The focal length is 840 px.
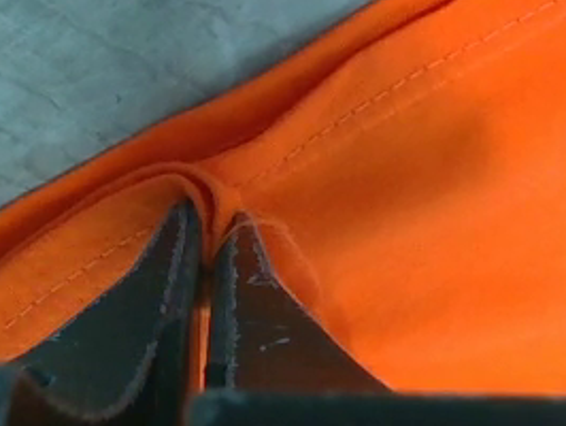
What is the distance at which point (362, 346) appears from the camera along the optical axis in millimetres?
204

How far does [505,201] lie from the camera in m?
0.19

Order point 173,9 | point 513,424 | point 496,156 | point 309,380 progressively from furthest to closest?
1. point 496,156
2. point 173,9
3. point 309,380
4. point 513,424

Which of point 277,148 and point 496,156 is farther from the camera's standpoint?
point 496,156

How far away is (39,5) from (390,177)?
0.259ft

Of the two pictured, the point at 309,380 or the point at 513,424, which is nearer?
the point at 513,424

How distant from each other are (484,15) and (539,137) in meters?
0.04

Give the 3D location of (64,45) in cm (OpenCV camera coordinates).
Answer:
(-3.6, -2.7, 13.3)

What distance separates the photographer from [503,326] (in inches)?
8.44

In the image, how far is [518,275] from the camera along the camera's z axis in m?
0.20

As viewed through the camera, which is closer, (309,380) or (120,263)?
(309,380)

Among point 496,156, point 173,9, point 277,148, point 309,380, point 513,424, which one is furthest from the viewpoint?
point 496,156

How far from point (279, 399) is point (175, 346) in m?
0.06

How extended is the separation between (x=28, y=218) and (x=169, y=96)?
0.115 ft

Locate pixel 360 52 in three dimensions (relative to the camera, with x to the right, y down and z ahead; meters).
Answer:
(0.014, -0.029, 0.148)

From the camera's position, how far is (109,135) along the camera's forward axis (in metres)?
0.15

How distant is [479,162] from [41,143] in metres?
0.09

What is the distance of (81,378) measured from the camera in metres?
0.08

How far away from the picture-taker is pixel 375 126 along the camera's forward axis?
0.16 m

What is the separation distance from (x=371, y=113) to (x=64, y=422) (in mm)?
123

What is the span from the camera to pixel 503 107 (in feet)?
0.55

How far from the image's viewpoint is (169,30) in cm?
13.7

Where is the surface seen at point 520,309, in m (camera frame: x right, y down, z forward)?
(0.059, 0.023, 0.212)
